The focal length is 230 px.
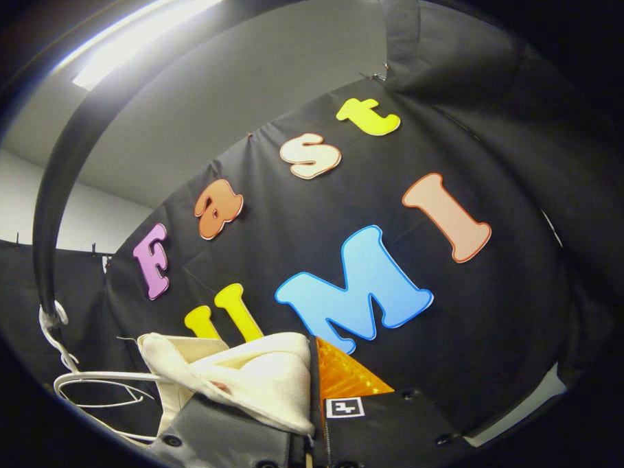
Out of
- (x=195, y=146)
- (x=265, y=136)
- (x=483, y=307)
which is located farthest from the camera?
(x=195, y=146)

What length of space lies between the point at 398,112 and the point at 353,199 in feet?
1.69

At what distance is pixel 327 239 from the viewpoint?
24.65 inches

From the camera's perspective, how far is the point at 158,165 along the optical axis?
61.97 inches

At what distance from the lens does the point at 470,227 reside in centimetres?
52.4

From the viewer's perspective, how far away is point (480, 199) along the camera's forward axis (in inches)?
21.09

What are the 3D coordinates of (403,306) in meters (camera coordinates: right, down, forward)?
(0.243, 0.213, 0.512)

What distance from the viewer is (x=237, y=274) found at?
66.5 centimetres

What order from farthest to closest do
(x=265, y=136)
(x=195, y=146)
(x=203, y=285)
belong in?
(x=195, y=146) → (x=265, y=136) → (x=203, y=285)

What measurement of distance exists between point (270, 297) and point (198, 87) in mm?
1650

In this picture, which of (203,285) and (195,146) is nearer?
(203,285)

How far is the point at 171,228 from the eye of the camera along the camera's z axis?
2.621 feet

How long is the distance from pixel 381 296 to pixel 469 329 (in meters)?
0.30

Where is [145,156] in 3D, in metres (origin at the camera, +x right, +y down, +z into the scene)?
(-1.449, -0.789, 1.406)

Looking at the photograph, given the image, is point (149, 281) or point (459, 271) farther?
point (149, 281)

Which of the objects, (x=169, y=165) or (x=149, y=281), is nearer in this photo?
(x=149, y=281)

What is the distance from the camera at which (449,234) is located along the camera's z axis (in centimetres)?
53.7

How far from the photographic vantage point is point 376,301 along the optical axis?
1.754 feet

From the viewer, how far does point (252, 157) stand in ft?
2.68

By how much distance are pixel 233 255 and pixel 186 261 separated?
227 millimetres

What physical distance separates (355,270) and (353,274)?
0.039 feet

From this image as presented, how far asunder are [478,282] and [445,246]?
0.16 meters

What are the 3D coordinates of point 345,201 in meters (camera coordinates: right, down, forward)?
(0.102, -0.112, 0.652)
